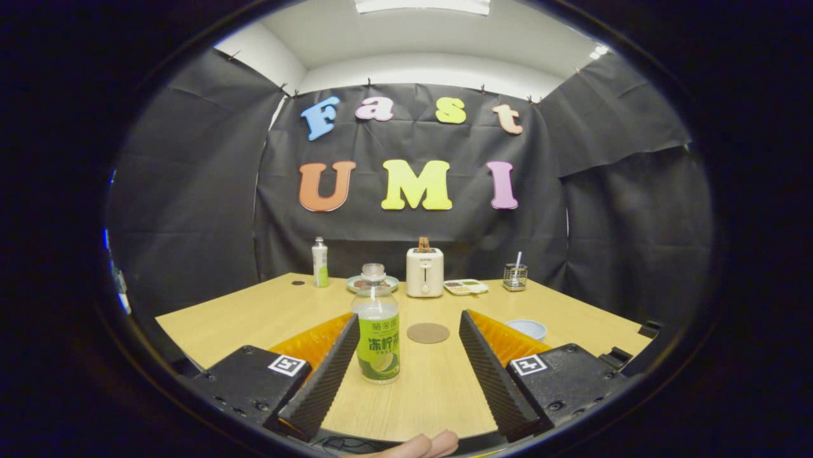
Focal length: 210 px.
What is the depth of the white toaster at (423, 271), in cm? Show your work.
True span ≈ 12.4 cm
Edges: (406, 271), (443, 271)
Span in the image = 443 − 406 = 37 px
Distance from the camera = focal length × true span / span in the image = 210 × 12.4 / 37 = 70.4 cm
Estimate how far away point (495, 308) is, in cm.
52.9
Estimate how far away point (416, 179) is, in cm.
100.5
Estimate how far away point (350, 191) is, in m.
0.99
